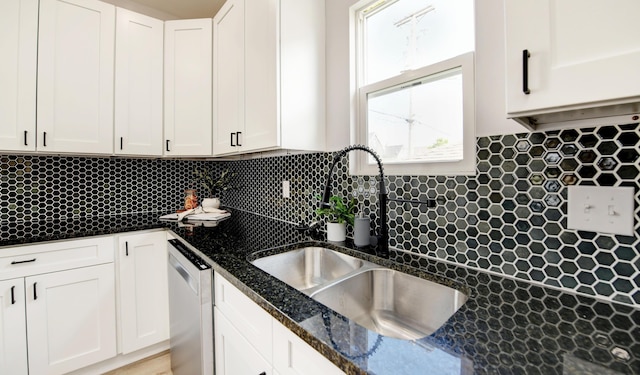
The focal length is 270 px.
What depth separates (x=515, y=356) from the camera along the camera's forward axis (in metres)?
0.51

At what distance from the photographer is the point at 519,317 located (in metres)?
0.66

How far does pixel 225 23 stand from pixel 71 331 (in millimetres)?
2171

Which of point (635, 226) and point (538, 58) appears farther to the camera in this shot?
point (635, 226)

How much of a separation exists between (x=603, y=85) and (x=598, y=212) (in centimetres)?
41

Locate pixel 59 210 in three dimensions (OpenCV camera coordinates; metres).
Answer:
(-1.92, 0.17, 2.01)

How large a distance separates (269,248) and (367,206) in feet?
1.67

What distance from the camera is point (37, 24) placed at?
5.55 feet

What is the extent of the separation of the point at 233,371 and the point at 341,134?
1.17 meters

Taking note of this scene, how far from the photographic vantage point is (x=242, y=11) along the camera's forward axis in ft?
5.56

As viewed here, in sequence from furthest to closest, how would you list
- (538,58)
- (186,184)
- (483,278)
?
(186,184)
(483,278)
(538,58)

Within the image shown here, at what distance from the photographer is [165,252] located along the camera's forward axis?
6.17 feet

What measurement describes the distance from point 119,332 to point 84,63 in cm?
180

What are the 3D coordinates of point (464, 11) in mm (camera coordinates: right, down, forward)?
(568, -692, 1070)

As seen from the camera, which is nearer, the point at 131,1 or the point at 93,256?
the point at 93,256

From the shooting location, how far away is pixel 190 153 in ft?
7.14

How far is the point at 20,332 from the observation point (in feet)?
4.77

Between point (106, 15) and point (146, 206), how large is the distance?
144 cm

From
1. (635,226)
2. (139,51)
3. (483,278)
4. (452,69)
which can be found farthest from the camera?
(139,51)

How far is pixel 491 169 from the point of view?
93 cm

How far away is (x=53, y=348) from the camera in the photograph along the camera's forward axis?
1542mm

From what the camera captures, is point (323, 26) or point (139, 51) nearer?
point (323, 26)

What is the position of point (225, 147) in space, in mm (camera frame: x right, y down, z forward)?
(-685, -290, 1974)
